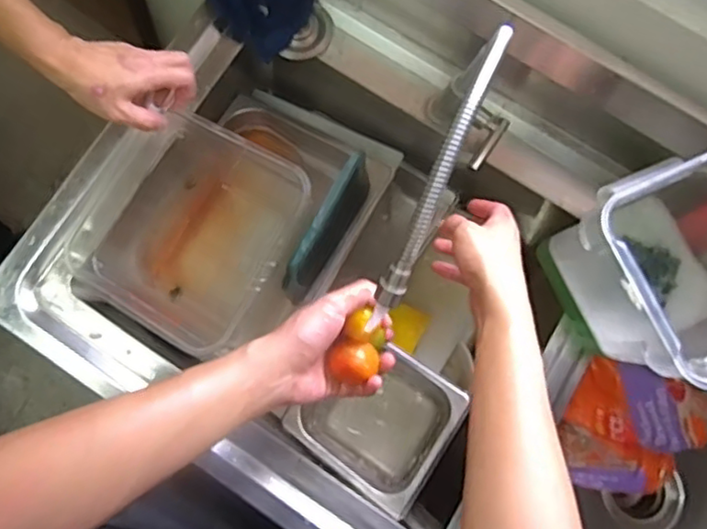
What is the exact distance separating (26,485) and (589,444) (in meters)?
0.700

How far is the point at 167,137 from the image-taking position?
0.713m

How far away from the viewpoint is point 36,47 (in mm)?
531

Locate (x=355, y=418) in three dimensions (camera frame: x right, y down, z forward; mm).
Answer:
(-4, 195, 849)

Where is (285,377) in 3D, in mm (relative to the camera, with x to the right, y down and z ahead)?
(-60, 91, 533)

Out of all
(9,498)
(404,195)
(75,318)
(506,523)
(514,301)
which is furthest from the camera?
(404,195)

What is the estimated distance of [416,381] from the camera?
86.3 cm

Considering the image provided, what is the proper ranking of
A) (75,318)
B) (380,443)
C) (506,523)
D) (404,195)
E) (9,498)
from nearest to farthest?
1. (9,498)
2. (506,523)
3. (75,318)
4. (380,443)
5. (404,195)

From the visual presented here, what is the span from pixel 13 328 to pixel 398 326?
0.481 m

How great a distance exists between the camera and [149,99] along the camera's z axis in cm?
68.4

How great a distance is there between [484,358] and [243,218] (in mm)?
469

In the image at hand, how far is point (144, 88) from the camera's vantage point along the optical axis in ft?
1.970

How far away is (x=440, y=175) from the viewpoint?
47.7cm

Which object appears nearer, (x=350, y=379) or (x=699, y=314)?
(x=350, y=379)

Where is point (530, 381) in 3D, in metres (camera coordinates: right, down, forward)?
(0.133, 0.087, 0.521)

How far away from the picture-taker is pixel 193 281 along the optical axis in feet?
2.906

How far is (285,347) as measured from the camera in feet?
1.755

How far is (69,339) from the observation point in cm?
68.9

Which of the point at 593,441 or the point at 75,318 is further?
the point at 593,441

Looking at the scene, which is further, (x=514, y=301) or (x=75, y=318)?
(x=75, y=318)

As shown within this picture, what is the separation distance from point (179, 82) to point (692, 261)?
59.6 centimetres

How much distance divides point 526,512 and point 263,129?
611 millimetres

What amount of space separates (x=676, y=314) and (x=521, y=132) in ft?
0.864
